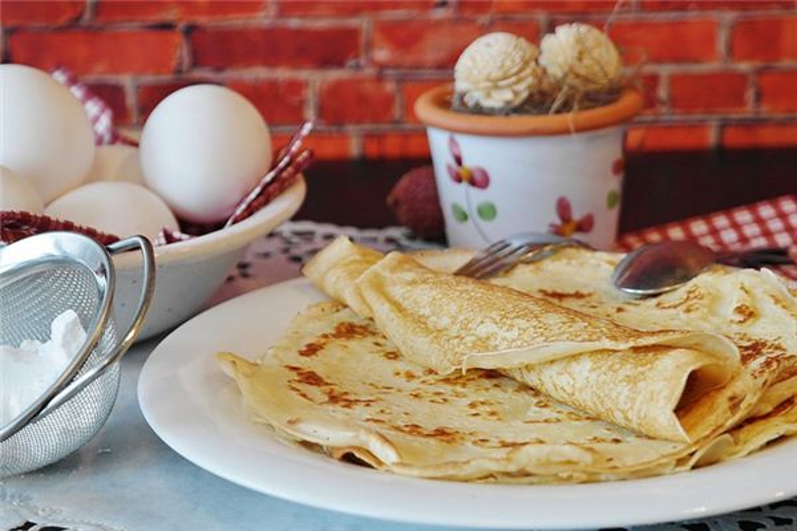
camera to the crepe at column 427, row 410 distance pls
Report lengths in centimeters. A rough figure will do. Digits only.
57
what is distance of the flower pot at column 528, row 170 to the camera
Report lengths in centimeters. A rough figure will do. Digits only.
75
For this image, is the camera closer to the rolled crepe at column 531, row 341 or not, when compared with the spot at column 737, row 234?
Yes
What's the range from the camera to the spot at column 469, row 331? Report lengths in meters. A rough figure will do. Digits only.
0.60
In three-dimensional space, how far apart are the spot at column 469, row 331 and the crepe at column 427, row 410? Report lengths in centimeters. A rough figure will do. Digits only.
4
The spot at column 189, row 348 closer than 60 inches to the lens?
Yes
